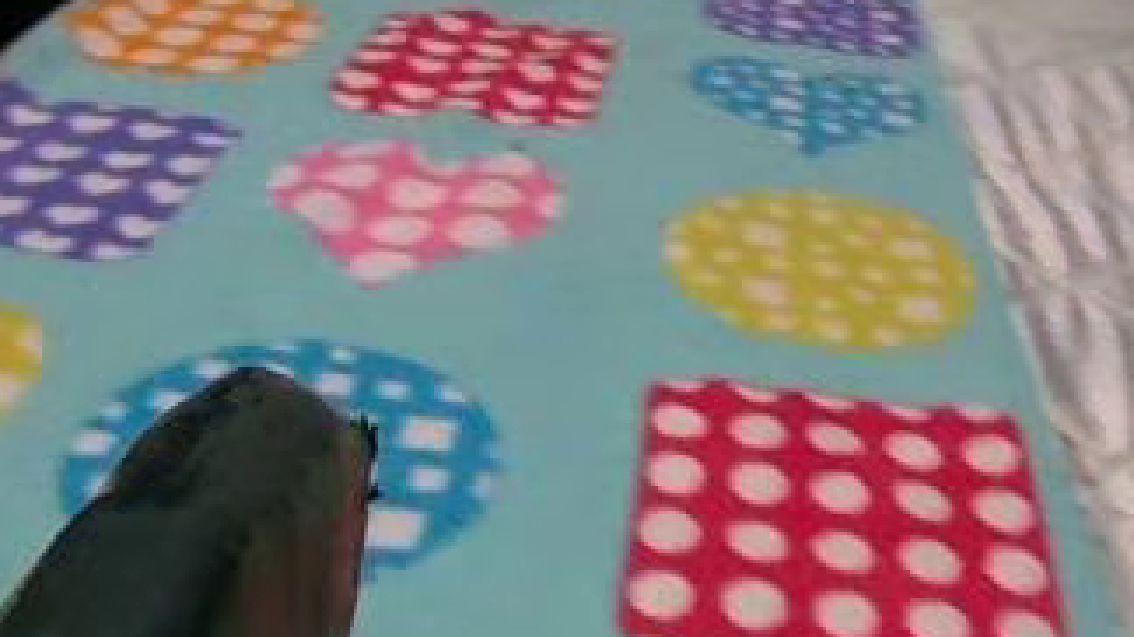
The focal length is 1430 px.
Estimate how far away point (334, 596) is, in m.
0.094
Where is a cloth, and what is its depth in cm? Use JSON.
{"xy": [512, 120], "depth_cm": 69.6}
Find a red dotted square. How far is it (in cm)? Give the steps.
Pixel: (824, 540)
Endpoints: (635, 516), (1052, 561)
Apparent size = sqrt((1052 - 635)**2 + (561 - 516)**2) = 419 px
Actual size ~ 13.6 cm
Depth = focal length * actual size / apparent size = 1430 * 13.6 / 419 = 46.4 cm
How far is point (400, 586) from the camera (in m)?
0.416
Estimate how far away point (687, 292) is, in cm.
57.7
